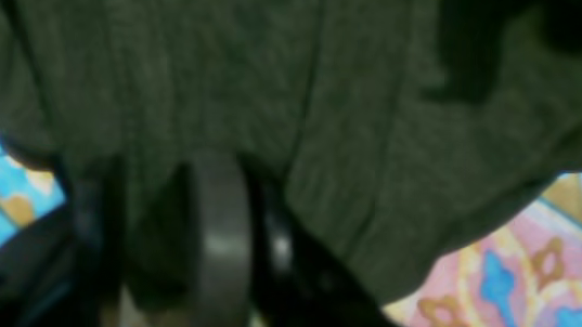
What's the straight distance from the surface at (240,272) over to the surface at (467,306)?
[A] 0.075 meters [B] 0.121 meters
B
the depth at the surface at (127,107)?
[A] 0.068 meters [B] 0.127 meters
B
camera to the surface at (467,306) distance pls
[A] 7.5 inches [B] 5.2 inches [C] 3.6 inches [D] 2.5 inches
A
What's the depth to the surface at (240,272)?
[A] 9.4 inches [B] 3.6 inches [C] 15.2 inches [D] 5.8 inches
B
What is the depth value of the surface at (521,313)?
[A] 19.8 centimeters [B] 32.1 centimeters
A
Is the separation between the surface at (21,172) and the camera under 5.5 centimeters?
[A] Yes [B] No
B
